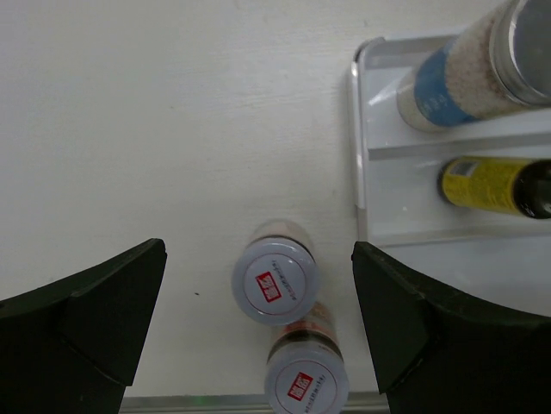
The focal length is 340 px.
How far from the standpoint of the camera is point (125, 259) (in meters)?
0.117

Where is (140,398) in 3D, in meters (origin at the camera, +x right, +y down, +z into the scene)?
(-0.137, 0.200, 0.357)

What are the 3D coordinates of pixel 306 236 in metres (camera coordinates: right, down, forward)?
(0.036, 0.025, 0.319)

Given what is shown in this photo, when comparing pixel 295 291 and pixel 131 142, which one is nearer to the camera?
pixel 295 291

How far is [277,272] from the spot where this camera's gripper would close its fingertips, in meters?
0.087

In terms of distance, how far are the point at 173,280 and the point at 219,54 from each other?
221mm

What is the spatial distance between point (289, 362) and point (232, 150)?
18.9 cm

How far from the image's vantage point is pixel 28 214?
1.123ft

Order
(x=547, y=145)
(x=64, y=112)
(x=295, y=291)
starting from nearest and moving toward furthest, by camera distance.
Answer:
1. (x=295, y=291)
2. (x=547, y=145)
3. (x=64, y=112)

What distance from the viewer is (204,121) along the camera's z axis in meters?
0.318

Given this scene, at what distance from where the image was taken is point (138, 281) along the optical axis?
0.122m

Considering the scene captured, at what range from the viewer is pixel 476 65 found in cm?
17.4

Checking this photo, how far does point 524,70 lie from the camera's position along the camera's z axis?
0.149 m

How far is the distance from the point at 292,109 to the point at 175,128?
0.367 ft

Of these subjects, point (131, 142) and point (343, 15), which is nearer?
point (343, 15)

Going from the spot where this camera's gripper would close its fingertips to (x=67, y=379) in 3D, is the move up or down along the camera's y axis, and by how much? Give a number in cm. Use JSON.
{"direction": "down", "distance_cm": 2.4}

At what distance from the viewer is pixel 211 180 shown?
1.063 ft

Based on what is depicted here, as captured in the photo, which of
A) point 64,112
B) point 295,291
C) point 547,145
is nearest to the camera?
point 295,291

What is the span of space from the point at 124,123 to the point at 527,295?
412 millimetres

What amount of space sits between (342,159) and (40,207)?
0.305 m

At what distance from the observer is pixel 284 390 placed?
0.790 feet

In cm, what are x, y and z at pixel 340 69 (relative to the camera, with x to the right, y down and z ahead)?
(6.5, -12.7, 30.4)

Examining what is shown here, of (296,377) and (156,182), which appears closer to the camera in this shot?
(296,377)

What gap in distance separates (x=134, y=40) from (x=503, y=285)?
413 millimetres

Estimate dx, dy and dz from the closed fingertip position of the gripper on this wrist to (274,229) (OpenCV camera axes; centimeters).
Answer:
(1.0, -0.1, 12.8)

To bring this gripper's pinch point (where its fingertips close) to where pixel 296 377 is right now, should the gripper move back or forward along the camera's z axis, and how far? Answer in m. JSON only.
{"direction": "forward", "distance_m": 0.090}

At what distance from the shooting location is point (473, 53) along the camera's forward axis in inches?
6.93
